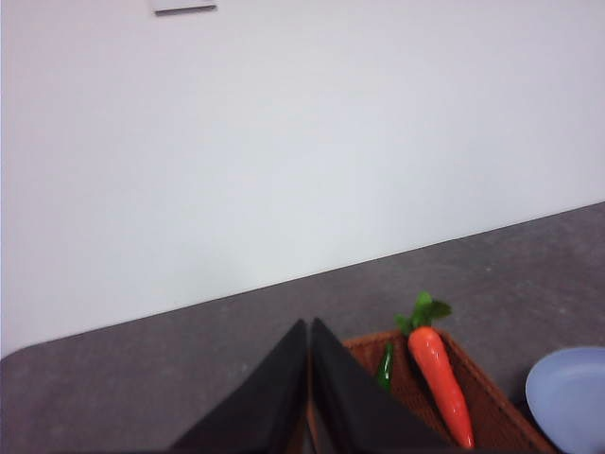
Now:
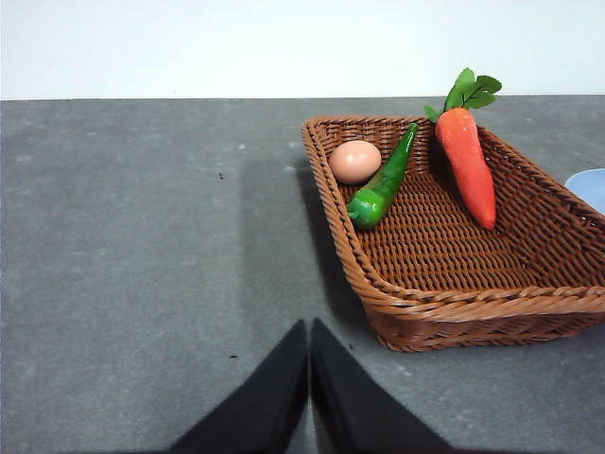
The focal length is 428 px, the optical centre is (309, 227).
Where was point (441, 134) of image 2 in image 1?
[414, 354]
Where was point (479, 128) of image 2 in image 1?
[445, 338]
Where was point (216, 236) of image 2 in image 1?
out of view
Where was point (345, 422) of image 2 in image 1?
on the gripper
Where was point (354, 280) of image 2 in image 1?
out of view
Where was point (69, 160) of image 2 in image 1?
[98, 425]
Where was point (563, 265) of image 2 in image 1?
out of view
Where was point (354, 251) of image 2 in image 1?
out of view
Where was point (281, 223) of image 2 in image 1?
out of view
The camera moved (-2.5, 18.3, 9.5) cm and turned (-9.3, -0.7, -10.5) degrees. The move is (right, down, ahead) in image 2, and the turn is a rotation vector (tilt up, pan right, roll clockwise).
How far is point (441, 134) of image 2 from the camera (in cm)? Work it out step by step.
Same point in image 1: (414, 354)
Lens distortion: small
With the camera's turn undone = (414, 354) rotated by (9.3, 0.7, 10.5) degrees = (398, 299)
Parallax in y = 299 - 134 = 165 px
Pixels from centre = 299 - 227 = 72 px
Depth = (focal length * move down - pixels from centre * move ahead) / parallax = (428 * 18.3 - 72 * 9.5) / 165 = (7832.4 - 684) / 165 = 7148.4 / 165 = 43.3 cm
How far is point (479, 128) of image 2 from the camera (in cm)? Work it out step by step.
Same point in image 1: (445, 338)
Lens distortion: small
With the camera's turn undone = (445, 338) rotated by (9.3, 0.7, 10.5) degrees = (431, 289)
Parallax in y = 289 - 128 = 161 px
Pixels from centre = 289 - 227 = 62 px
Depth = (focal length * move down - pixels from centre * move ahead) / parallax = (428 * 18.3 - 62 * 9.5) / 161 = (7832.4 - 589) / 161 = 7243.4 / 161 = 45.0 cm
